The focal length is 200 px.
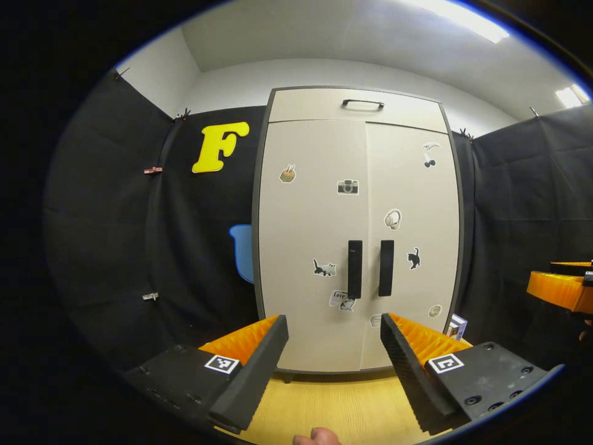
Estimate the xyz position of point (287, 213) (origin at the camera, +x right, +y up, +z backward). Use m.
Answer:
(-0.021, 0.023, -0.453)

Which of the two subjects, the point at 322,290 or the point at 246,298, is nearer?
the point at 322,290

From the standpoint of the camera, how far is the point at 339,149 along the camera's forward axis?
44.7 cm

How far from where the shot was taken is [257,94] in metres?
0.986

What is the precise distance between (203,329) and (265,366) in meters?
1.111

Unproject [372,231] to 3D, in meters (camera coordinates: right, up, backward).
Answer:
(0.170, -0.023, -0.421)

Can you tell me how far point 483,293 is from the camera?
0.704 m

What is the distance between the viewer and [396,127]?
1.394 ft

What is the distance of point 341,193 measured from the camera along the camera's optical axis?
43.9cm

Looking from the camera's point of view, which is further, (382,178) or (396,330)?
(382,178)

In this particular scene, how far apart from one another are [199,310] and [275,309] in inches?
28.54

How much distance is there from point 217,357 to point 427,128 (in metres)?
0.660

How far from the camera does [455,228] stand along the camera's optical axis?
380 mm

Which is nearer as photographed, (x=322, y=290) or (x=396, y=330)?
(x=396, y=330)

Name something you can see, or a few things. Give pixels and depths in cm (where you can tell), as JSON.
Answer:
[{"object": "shoe cabinet", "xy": [356, 232], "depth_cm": 42.8}, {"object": "wooden floor", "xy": [335, 404]}]

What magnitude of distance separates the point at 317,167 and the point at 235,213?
1.960 feet

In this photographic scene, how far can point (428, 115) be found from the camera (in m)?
0.414

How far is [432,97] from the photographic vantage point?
2.998ft
